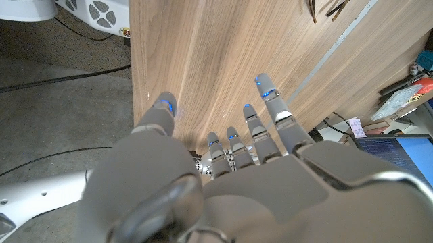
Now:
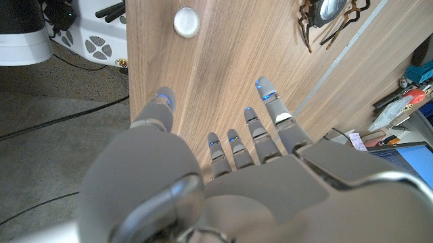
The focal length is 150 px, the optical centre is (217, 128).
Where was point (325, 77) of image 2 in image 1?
[330, 53]
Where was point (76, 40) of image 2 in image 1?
[80, 4]
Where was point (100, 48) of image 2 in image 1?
[104, 14]
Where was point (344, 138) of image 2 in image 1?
[346, 125]
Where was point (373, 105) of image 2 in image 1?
[379, 92]
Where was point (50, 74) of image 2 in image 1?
[55, 42]
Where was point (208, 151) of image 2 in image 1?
[208, 125]
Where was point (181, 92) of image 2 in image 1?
[182, 57]
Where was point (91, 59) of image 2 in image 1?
[95, 26]
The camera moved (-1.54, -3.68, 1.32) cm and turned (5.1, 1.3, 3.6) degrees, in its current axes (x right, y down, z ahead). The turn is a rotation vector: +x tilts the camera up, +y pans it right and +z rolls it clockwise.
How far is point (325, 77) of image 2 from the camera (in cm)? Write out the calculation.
Match in image 1: (330, 53)
Lens distortion: small, but non-square pixels can throw off triangulation
Estimated depth ≈ 41.2 cm
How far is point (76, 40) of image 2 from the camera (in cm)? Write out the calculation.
Match in image 1: (80, 4)
Lens distortion: small, but non-square pixels can throw off triangulation
Estimated depth ≈ 63.6 cm
